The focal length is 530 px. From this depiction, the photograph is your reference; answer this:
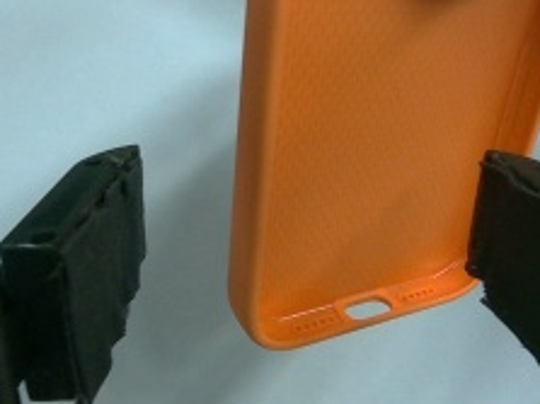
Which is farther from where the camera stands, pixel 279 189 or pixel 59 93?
pixel 59 93

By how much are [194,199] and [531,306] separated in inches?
7.28

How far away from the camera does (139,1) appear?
0.332 metres

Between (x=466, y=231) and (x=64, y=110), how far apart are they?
0.212 meters

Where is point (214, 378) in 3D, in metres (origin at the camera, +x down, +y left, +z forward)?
(0.068, 0.022, 0.208)

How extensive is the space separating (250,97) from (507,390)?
0.642ft

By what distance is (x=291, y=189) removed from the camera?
0.114m

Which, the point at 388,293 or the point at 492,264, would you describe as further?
the point at 388,293

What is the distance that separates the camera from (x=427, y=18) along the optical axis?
0.105 meters

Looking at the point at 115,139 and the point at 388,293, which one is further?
the point at 115,139

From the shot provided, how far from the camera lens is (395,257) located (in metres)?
0.138

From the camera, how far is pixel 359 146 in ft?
0.378

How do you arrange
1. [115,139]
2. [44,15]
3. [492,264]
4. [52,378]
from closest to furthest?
[52,378]
[492,264]
[115,139]
[44,15]

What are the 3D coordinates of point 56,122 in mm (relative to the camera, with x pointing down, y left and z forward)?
(-41, 109, 265)

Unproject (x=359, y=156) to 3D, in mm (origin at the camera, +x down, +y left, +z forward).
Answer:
(-10, -20, 116)

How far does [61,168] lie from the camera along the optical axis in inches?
9.83

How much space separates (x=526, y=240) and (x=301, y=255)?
0.168ft

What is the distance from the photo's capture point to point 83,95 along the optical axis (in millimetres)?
278

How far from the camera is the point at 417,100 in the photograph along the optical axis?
0.115 metres

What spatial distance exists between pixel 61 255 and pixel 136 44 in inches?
10.42

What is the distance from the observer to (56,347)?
0.074m

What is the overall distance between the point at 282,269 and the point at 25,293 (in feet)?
0.208

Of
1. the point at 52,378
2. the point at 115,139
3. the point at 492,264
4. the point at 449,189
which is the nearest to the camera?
the point at 52,378
